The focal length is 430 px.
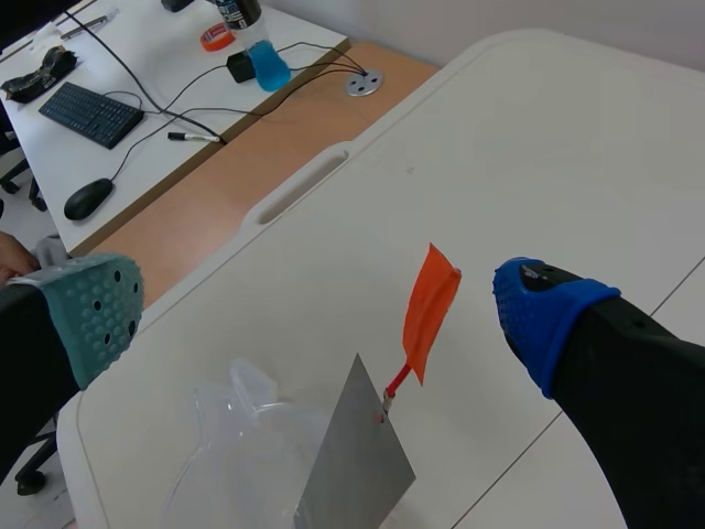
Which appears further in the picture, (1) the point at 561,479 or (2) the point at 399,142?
(2) the point at 399,142

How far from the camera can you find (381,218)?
340 mm

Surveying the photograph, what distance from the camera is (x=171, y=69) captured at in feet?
3.469

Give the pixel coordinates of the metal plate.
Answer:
[355,463]

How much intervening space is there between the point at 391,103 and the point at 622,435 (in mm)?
755

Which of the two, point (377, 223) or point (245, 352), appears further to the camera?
point (377, 223)

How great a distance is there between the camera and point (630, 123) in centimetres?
31.9

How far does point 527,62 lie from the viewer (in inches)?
15.23

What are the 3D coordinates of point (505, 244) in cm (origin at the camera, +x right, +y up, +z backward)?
(10.1, 1.3, -29.8)

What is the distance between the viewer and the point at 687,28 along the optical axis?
16.40 inches

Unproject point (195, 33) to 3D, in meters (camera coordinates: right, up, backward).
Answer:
(-0.432, 0.606, -1.129)

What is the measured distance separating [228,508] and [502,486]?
0.526 ft

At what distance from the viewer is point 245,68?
2.960 ft

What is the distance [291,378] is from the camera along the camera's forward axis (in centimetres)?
29.0

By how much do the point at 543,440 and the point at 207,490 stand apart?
7.97 inches

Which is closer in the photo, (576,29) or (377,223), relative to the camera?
(377,223)

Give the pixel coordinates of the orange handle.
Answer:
(431, 314)

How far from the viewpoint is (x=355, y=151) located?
387 mm

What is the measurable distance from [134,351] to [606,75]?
0.442 meters
